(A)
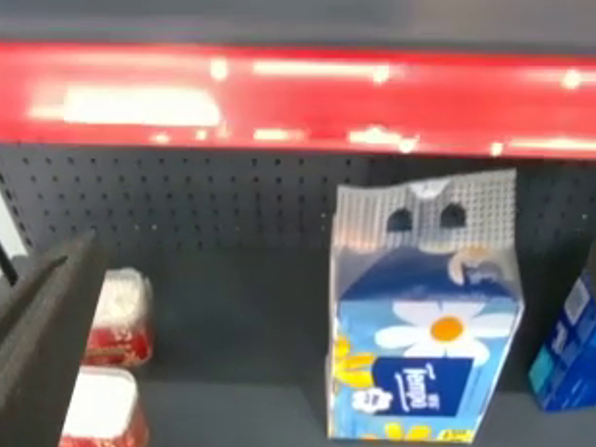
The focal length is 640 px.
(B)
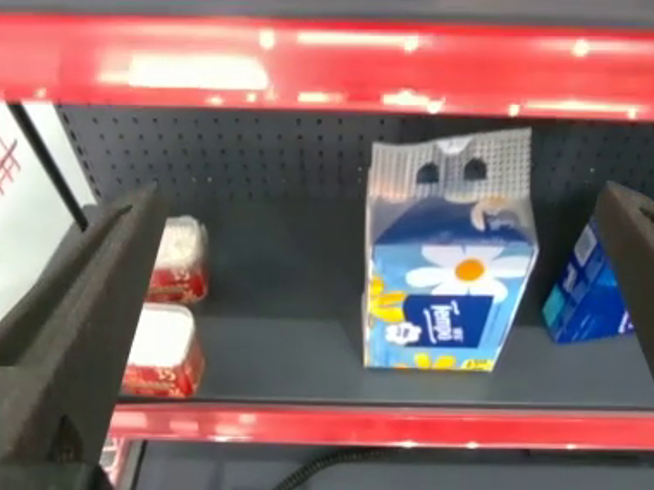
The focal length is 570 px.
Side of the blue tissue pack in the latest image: right.
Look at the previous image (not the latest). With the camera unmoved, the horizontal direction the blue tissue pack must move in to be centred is left.
